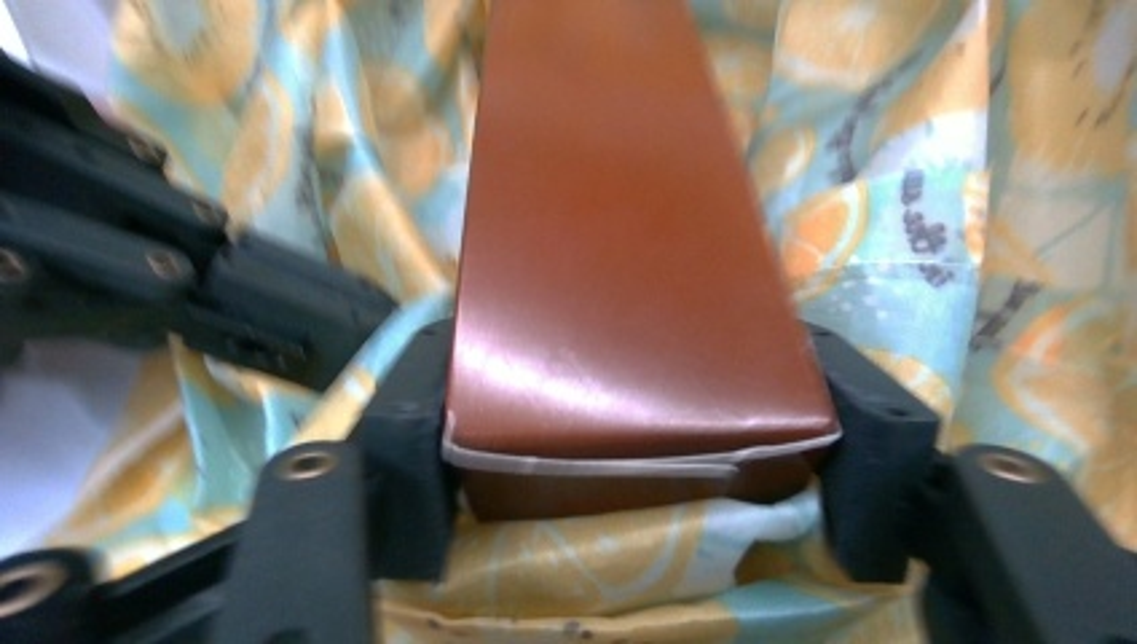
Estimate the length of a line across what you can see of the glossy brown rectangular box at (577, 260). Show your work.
Real size ≈ 4.6 cm
Opposite edges: (462, 260), (776, 260)
Size in the image = 776 − 462 = 314 px
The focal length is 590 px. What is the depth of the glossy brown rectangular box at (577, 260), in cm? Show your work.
Depth = focal length × real size / size in the image = 590 × 4.6 / 314 = 8.6 cm
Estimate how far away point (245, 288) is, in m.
0.116
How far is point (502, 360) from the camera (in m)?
0.075
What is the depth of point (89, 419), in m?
0.143
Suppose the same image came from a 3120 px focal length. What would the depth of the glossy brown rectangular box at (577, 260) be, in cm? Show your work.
Depth = focal length × real size / size in the image = 3120 × 4.6 / 314 = 45.7 cm
